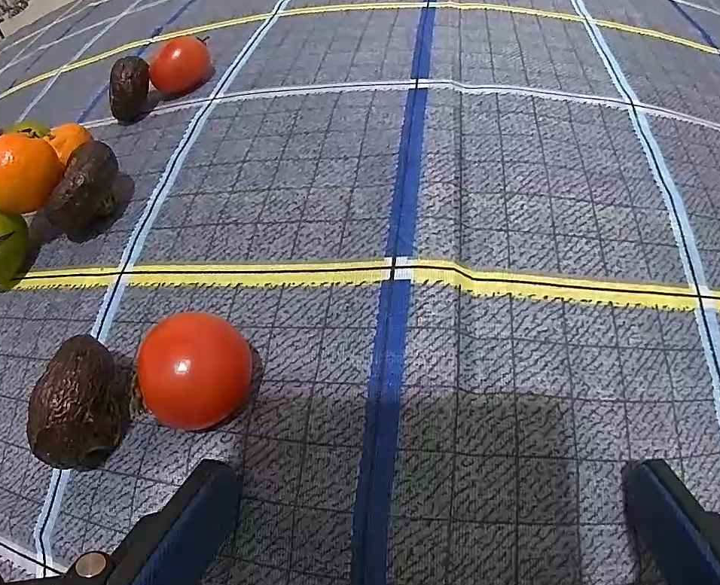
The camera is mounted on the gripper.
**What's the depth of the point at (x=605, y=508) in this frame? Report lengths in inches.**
around 3.7 in

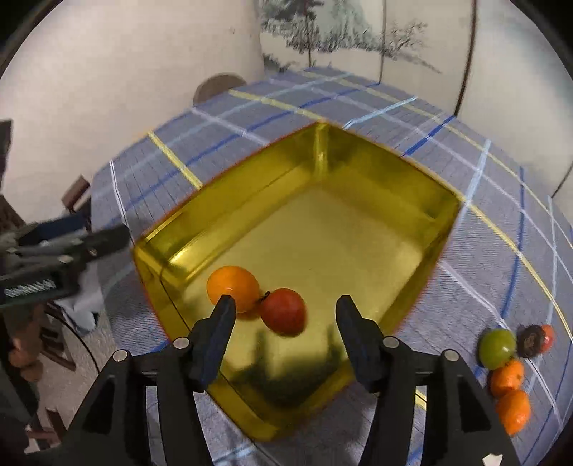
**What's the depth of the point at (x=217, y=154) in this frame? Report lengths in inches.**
around 11.1 in

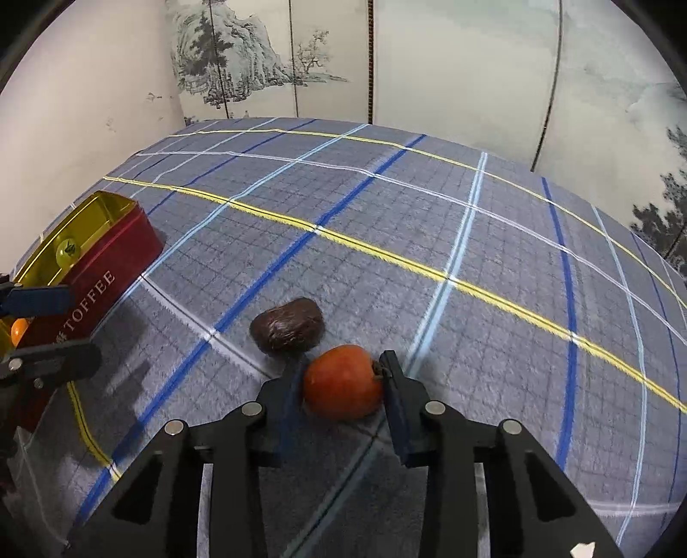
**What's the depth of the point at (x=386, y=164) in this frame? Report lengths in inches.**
around 10.9 in

